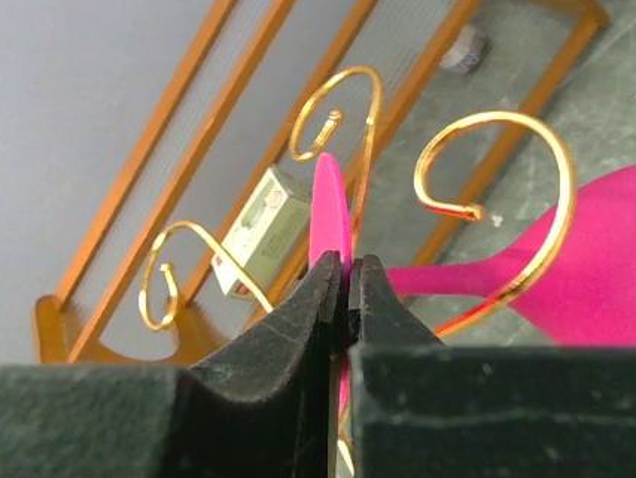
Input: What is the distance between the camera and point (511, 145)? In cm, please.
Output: 54.1 centimetres
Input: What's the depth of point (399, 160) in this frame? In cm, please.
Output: 67.7 centimetres
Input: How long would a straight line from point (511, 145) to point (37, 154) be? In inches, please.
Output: 19.6 inches
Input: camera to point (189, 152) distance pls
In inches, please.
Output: 16.3 inches
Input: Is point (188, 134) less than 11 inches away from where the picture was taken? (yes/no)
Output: no
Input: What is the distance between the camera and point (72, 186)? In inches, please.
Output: 26.8 inches
